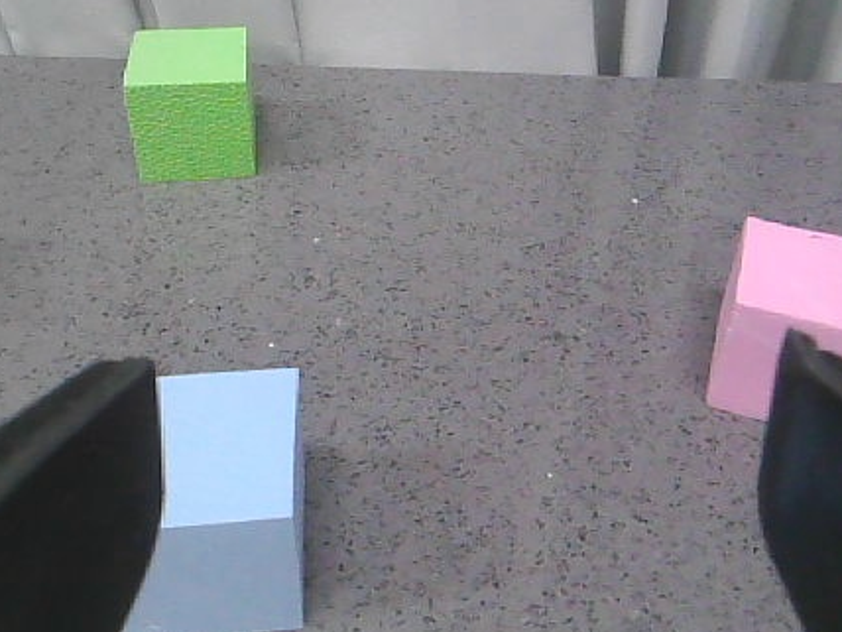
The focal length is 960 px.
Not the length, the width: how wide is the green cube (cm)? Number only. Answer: 6.3
